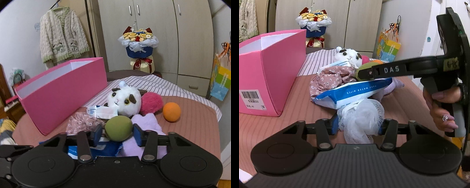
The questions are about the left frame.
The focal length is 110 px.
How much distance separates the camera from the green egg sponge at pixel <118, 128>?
Maybe 13.2 centimetres.
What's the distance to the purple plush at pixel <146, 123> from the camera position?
Depth: 17.3 centimetres.
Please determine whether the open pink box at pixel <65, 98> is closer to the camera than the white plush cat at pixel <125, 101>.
No
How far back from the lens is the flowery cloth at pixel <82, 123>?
It's 18.2 centimetres away.
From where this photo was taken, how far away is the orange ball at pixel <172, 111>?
Somewhere near 19.6 centimetres.
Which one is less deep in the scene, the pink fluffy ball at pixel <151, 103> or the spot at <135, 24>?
That's the pink fluffy ball at pixel <151, 103>.
